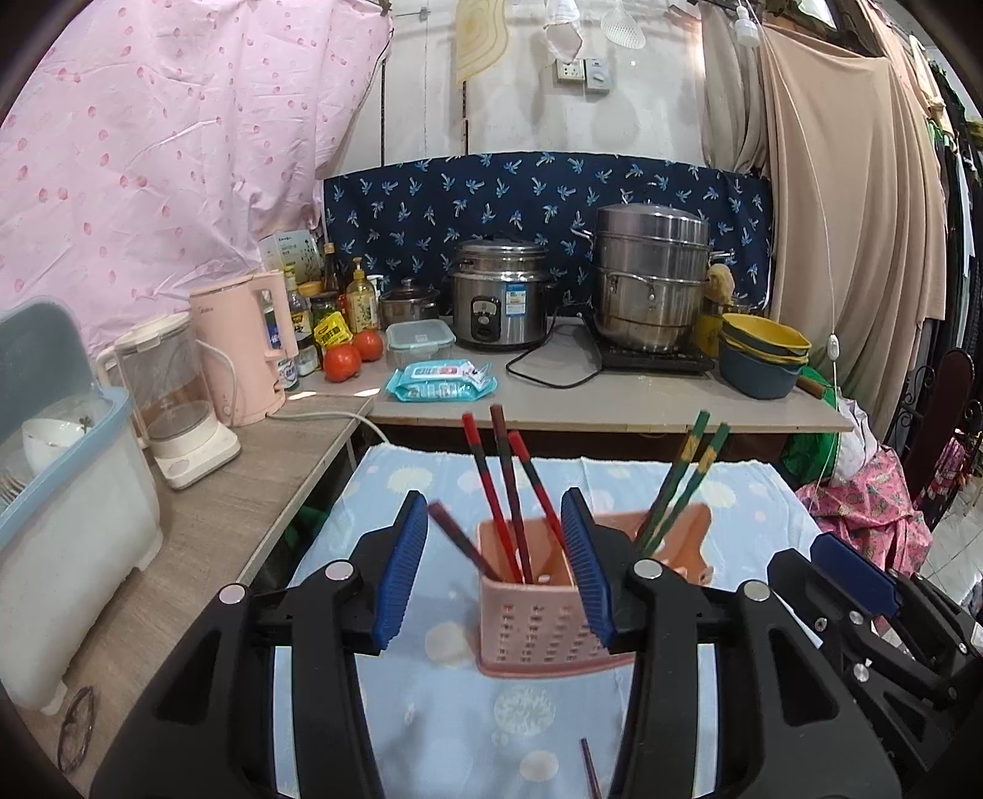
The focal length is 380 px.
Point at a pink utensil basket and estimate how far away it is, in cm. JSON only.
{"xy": [534, 630], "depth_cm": 23.1}
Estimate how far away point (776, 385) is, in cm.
66.6
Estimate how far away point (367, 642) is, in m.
0.061
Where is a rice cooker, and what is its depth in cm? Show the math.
Location: (503, 284)
Opposite edges: (502, 238), (502, 348)
Apparent size = 348 - 238 = 110 px
Actual size ≈ 26.2 cm
Distance from the camera = focal length × actual size / apparent size = 380 × 26.2 / 110 = 90.5 cm
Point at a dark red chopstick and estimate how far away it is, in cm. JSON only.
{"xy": [472, 434], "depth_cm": 24.1}
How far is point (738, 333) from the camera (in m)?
0.689
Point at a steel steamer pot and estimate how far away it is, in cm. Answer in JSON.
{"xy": [650, 251], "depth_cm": 69.2}
